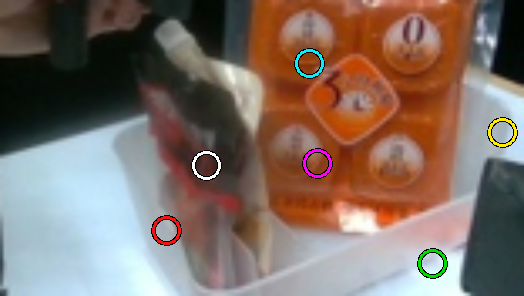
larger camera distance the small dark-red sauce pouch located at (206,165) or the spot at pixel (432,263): the spot at pixel (432,263)
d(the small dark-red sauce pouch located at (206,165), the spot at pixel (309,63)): 0.137 meters
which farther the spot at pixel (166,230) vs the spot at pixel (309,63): the spot at pixel (309,63)
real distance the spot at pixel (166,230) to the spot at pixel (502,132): 0.226 meters
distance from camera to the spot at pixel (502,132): 0.419 meters
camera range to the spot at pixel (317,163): 0.439 meters
